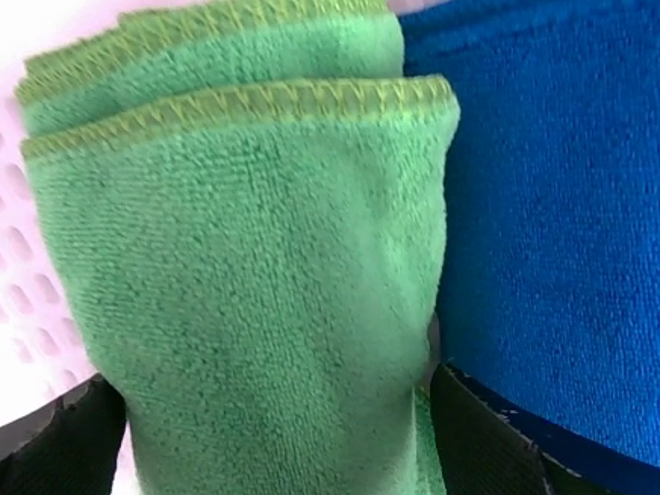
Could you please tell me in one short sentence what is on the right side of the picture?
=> It is a piece of blue fabric that looks like a towel or cloth.
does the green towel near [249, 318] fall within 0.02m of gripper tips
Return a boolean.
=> False
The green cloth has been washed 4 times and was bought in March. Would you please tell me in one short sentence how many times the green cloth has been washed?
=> The green cloth has been washed 4 times.
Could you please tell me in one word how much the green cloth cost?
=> Unknown
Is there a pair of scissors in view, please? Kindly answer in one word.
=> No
